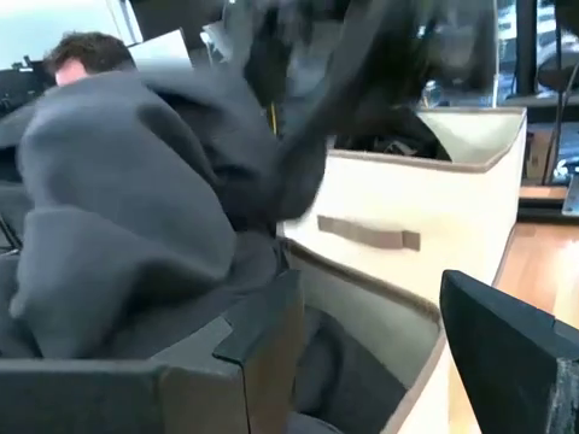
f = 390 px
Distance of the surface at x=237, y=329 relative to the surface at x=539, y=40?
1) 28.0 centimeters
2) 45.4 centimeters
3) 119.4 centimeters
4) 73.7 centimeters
3

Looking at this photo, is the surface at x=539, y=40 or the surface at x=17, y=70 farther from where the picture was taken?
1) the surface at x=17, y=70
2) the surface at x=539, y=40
1

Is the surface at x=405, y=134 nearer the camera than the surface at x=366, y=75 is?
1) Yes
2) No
2

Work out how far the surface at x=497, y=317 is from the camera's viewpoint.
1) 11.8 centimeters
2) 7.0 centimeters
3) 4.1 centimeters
2

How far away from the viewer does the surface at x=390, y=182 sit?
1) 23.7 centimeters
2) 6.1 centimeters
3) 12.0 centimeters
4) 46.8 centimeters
4

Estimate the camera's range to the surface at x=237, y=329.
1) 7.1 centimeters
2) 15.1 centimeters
1

